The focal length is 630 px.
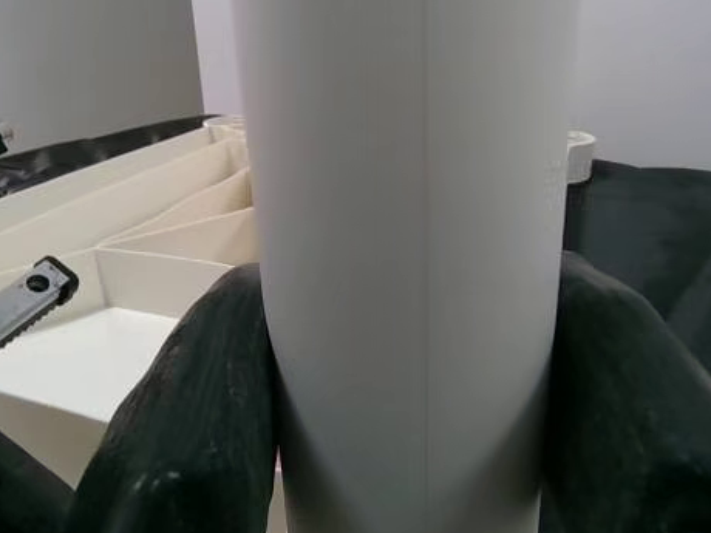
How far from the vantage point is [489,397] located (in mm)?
67

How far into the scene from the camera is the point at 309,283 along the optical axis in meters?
0.065

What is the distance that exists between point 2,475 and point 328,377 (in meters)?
0.111

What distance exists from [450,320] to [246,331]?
2.3cm

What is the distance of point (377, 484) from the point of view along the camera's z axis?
70mm

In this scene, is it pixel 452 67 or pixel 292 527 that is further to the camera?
pixel 292 527

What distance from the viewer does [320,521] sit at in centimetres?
7.6

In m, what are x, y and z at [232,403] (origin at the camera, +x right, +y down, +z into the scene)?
(-0.012, 0.013, 0.062)

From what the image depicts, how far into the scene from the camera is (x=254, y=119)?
0.065m

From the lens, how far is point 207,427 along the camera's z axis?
0.059 metres

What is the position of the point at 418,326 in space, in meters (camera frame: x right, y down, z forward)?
(0.006, 0.006, 0.063)

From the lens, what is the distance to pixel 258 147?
0.065 meters

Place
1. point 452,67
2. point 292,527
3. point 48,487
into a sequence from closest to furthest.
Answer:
point 452,67 < point 292,527 < point 48,487

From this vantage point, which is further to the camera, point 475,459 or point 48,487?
point 48,487

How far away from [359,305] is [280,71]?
0.024m

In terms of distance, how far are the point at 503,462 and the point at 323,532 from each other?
0.023 metres

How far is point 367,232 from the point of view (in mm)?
61

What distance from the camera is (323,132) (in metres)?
0.060

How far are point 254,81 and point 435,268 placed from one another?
2.7 cm

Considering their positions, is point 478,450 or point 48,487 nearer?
point 478,450

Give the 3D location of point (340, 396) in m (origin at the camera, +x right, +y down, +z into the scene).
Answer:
(-0.002, 0.014, 0.067)

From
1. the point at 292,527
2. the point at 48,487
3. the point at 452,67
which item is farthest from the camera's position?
the point at 48,487
